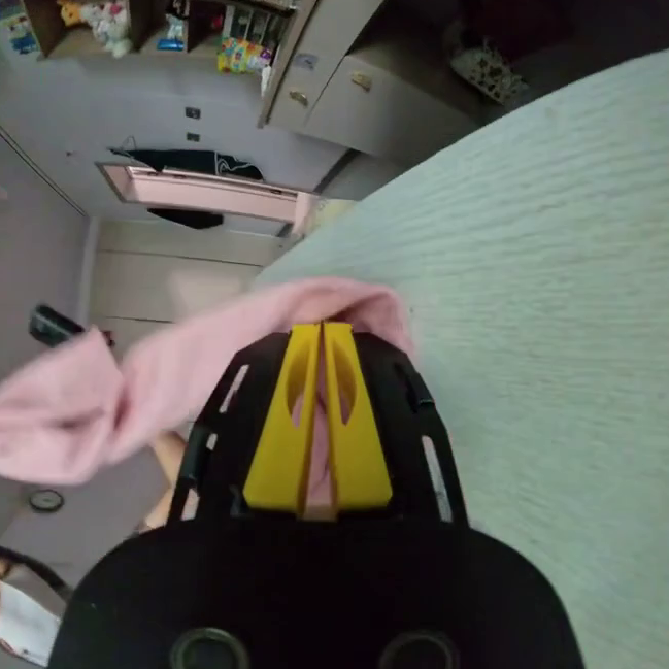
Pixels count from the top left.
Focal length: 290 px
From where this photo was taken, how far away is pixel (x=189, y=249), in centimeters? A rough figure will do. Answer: Approx. 326 centimeters.
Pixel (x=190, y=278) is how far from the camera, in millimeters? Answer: Approx. 3298 millimeters.
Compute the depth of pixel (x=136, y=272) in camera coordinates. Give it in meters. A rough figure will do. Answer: Approx. 3.03 meters.
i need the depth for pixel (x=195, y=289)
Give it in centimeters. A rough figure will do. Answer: Approx. 333 centimeters.
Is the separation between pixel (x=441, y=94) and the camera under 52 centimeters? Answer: Nope.
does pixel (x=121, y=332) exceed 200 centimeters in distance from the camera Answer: Yep.
